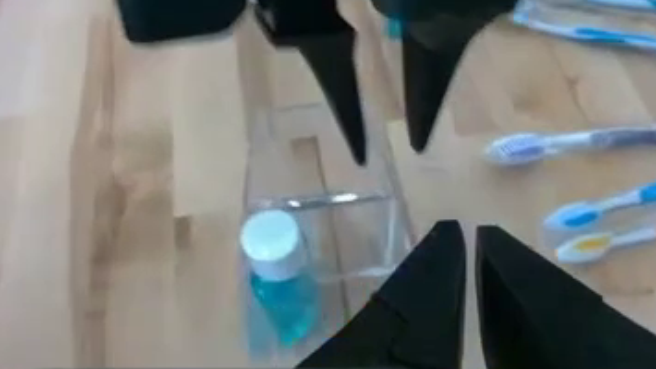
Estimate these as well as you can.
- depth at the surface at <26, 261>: 38.1 centimetres.
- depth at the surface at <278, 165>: 40.8 centimetres.
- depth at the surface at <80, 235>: 38.9 centimetres.
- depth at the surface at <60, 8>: 52.6 centimetres.
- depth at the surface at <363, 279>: 35.3 centimetres.
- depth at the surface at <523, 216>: 36.9 centimetres.
